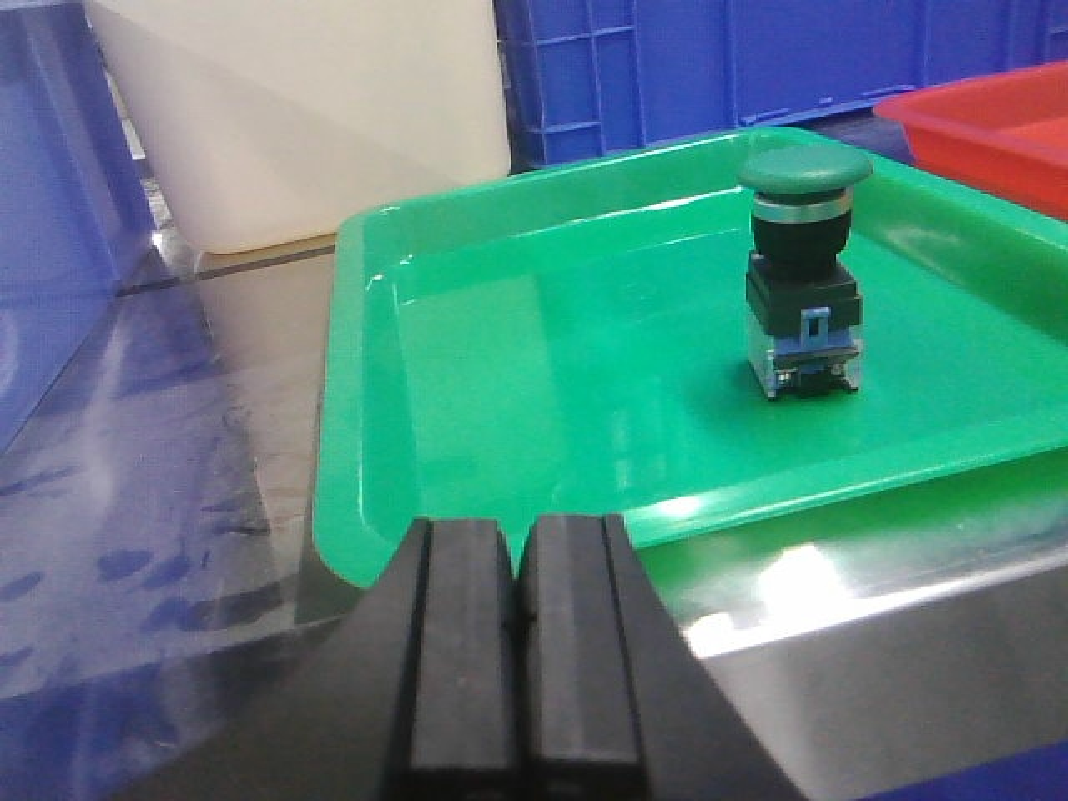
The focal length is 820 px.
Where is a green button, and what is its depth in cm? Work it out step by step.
Position in the image: (806, 167)
Opposite edges: (740, 170), (871, 170)
Apparent span = 871 − 740 = 131 px
True span ≈ 3.6 cm
Depth = focal length × true span / apparent span = 820 × 3.6 / 131 = 22.5 cm
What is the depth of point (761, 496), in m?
0.188
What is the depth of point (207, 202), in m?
0.494
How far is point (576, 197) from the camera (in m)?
0.460
